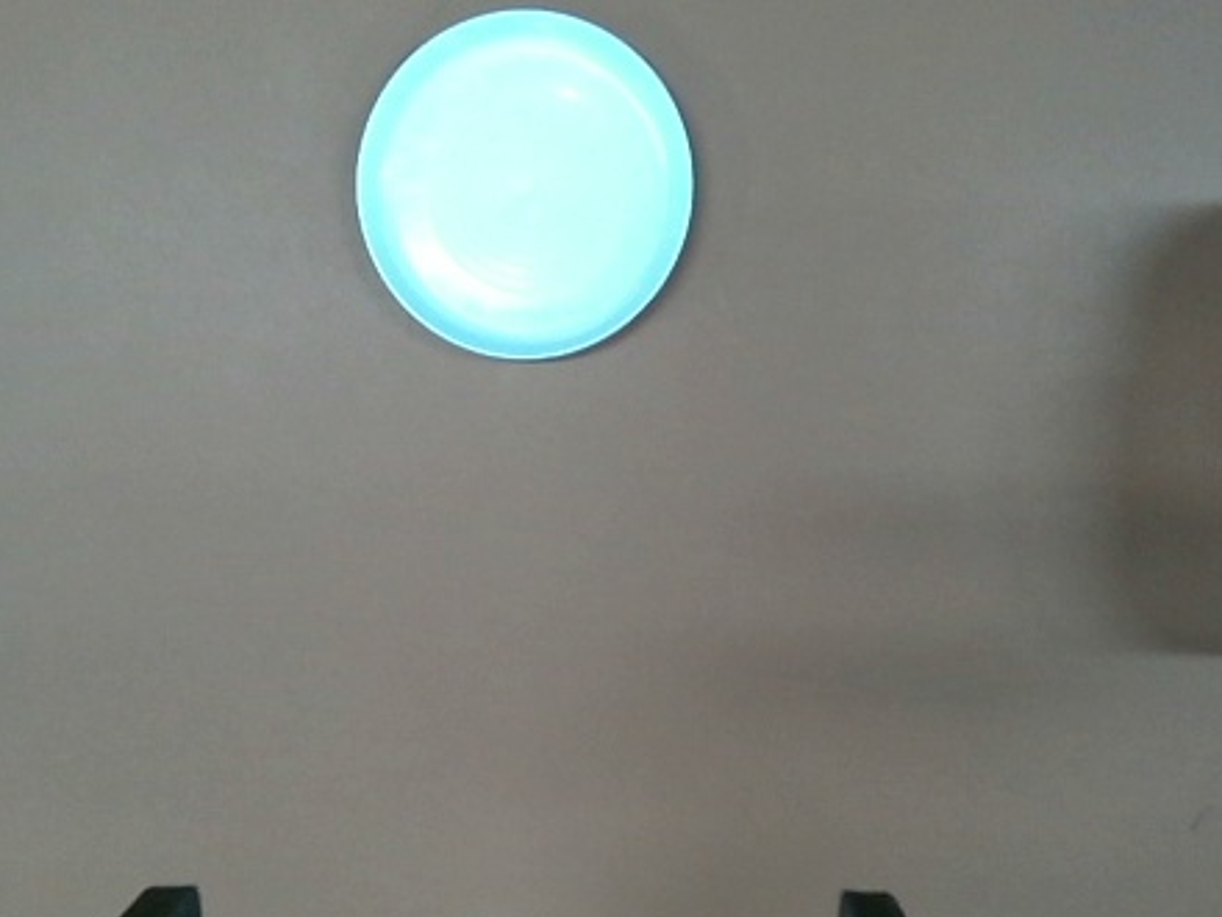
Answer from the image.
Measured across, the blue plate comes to 18.4 cm.
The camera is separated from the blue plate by 59.9 cm.
